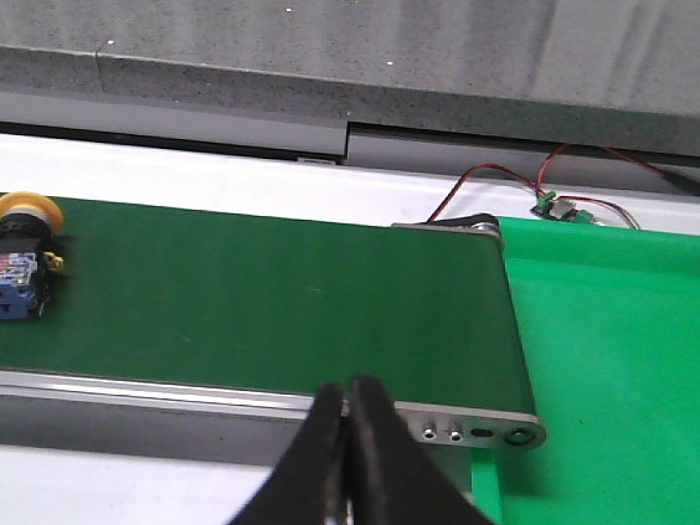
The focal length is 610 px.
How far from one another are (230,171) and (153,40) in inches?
5.43

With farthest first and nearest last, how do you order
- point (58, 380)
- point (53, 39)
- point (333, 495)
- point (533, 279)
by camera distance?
point (53, 39)
point (533, 279)
point (58, 380)
point (333, 495)

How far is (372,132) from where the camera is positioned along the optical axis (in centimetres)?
57.7

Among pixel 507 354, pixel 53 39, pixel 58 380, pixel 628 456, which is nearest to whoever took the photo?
pixel 58 380

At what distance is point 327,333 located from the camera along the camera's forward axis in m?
0.347

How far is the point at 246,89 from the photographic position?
54.1 cm

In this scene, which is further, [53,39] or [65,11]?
[65,11]

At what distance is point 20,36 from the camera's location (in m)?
0.548

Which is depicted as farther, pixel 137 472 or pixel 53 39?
pixel 53 39

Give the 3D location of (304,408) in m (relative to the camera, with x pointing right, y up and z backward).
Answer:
(-0.024, -0.076, -0.316)

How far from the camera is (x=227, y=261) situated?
38.5 cm

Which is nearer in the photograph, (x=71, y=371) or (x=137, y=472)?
(x=71, y=371)

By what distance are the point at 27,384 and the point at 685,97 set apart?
0.563 m

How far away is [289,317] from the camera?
0.354m

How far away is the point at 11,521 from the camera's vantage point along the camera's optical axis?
12.66 inches

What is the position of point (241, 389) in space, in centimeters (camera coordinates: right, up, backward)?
(-5.6, -6.6, -31.6)

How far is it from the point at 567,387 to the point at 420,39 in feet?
1.249

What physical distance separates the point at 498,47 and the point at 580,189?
164 mm

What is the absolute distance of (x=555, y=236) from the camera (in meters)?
0.485

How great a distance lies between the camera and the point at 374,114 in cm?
54.8

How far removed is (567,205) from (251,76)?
0.303m

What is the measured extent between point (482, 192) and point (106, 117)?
364 millimetres

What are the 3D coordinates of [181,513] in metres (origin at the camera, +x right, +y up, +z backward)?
(-0.091, -0.136, -0.332)
